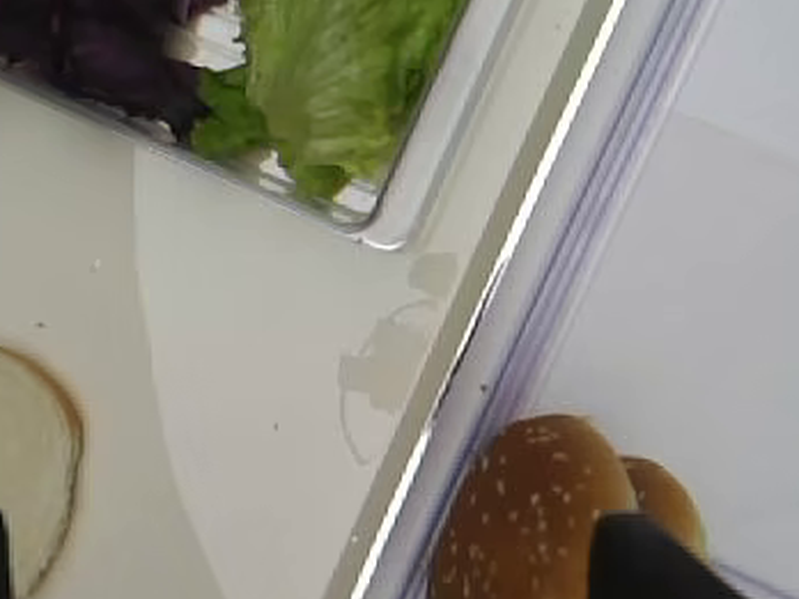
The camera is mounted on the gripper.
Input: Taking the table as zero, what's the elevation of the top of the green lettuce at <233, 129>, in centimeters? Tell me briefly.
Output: Its top is 2.4 centimeters up.
